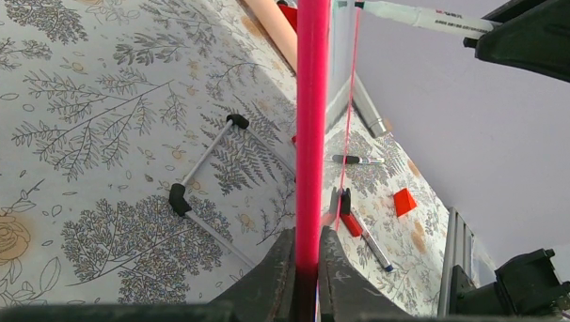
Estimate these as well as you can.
The estimated depth of the point at column 405, row 229 from the camera is 599 millimetres.
Out of the point at column 171, row 291 and the point at column 543, row 280, closest to the camera is the point at column 171, row 291.
The point at column 252, row 5 appears at a camera distance of 601 millimetres.
In camera coordinates, the point at column 224, row 87 has a depth of 449 millimetres.
Between the point at column 19, row 267 and the point at column 284, row 145, the more distant from the lens is the point at column 284, row 145.
Taking depth into account, the point at column 543, row 280 and the point at column 19, row 267 are 542 millimetres apart.
